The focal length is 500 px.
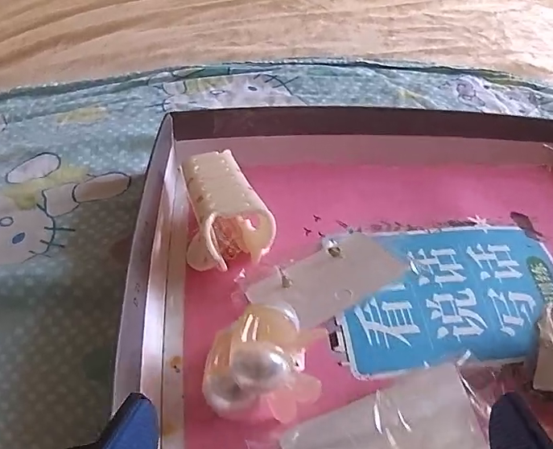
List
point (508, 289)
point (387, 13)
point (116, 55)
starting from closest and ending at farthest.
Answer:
point (508, 289), point (116, 55), point (387, 13)

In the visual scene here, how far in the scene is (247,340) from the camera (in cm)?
15.3

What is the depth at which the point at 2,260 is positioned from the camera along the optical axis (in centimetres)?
22.4

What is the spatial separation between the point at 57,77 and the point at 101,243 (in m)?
0.228

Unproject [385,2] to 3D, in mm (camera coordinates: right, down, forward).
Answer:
(127, -276, 557)

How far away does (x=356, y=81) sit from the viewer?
372mm

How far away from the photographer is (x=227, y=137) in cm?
27.7

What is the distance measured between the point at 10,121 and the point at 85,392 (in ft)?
0.800

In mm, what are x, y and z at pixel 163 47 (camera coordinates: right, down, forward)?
(-103, -161, 423)

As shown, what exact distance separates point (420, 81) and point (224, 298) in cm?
26.3

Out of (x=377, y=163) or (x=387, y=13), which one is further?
(x=387, y=13)

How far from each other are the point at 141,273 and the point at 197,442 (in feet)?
0.224

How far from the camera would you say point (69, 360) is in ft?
0.629

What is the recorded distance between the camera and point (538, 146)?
0.297 m

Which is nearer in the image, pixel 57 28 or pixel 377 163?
pixel 377 163

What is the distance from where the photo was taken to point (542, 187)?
0.949ft

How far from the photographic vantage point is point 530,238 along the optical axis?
248 millimetres

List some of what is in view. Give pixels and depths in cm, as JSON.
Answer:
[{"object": "pearl hair clip", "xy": [253, 377], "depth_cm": 15.1}, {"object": "shallow box", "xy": [149, 212], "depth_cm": 21.3}, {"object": "earring card", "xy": [329, 281], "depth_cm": 21.0}]
